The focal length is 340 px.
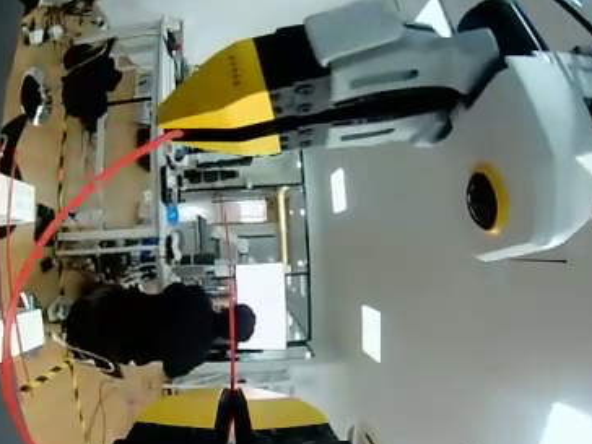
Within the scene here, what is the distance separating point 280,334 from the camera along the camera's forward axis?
7.400ft

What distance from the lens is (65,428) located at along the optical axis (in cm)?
151.7

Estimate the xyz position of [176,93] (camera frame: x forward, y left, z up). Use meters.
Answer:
(0.121, 0.045, 0.051)

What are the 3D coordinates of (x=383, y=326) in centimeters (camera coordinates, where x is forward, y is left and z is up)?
(349.0, -96.3, -108.9)

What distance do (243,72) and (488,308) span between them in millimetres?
2150

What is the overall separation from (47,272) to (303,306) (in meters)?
5.092

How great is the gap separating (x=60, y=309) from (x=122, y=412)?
4.947ft

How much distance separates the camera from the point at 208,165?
14.492 feet

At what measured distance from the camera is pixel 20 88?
1.361 meters

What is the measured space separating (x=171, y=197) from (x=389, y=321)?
8.067 ft

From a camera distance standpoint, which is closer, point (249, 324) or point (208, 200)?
point (249, 324)

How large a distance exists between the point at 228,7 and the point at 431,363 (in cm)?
356.5

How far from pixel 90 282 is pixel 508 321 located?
2846mm

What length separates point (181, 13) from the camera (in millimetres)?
2715

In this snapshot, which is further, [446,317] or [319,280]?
[319,280]

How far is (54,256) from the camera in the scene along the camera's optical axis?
1.761m

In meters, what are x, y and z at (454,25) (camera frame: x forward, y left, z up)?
(1.833, -1.112, 1.289)

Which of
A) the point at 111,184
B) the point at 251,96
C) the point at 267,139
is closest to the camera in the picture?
the point at 251,96

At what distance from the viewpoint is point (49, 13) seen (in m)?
1.514

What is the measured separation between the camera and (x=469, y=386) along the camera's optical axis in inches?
74.44

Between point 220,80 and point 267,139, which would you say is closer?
point 220,80

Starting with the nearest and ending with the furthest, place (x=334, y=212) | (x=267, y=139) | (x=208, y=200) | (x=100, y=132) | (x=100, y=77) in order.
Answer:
(x=267, y=139), (x=100, y=77), (x=100, y=132), (x=334, y=212), (x=208, y=200)

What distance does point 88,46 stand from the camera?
151.2 cm
